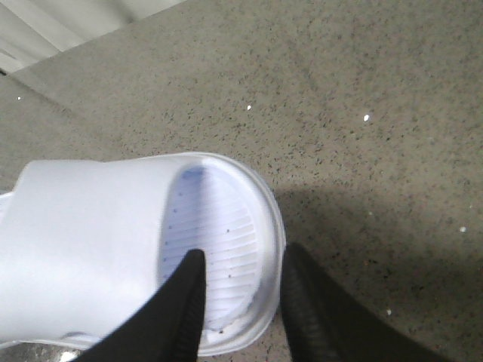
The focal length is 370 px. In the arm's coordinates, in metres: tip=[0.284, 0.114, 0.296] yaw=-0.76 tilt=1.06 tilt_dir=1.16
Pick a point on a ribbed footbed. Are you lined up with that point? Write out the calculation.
Ribbed footbed: pixel (208, 218)
Where the gripper would land if lowered straight down: (386, 349)
Gap right in the image ≈ -0.040 m
Gap up in the image ≈ 0.045 m
Image right, in the arm's axes = (cos(yaw), sin(yaw)) = (cos(-0.76), sin(-0.76)) = (0.725, -0.689)
Image up, in the arm's axes = (-sin(yaw), cos(yaw)) = (0.689, 0.725)
Move = gap right × image right + gap up × image up = -0.040 × (0.725, -0.689) + 0.045 × (0.689, 0.725) = (0.002, 0.060) m
Goal = tip + move = (0.284, 0.114) + (0.002, 0.060) = (0.286, 0.174) m
Length of the move = √(0.002² + 0.060²) = 0.060 m
Lined up (within 0.02 m)? 0.060 ≥ 0.02, so no
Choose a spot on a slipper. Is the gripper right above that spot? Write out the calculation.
Slipper: pixel (96, 233)
Where the gripper would land if lowered straight down: (386, 349)
Gap right in the image ≈ -0.075 m
Gap up in the image ≈ 0.032 m
Image right, in the arm's axes = (cos(yaw), sin(yaw)) = (cos(-0.76), sin(-0.76)) = (0.725, -0.689)
Image up, in the arm's axes = (-sin(yaw), cos(yaw)) = (0.689, 0.725)
Move = gap right × image right + gap up × image up = -0.075 × (0.725, -0.689) + 0.032 × (0.689, 0.725) = (-0.032, 0.075) m
Goal = tip + move = (0.284, 0.114) + (-0.032, 0.075) = (0.252, 0.189) m
Length of the move = √((-0.032)² + 0.075²) = 0.082 m
Lined up (within 0.02 m)? 0.082 ≥ 0.02, so no
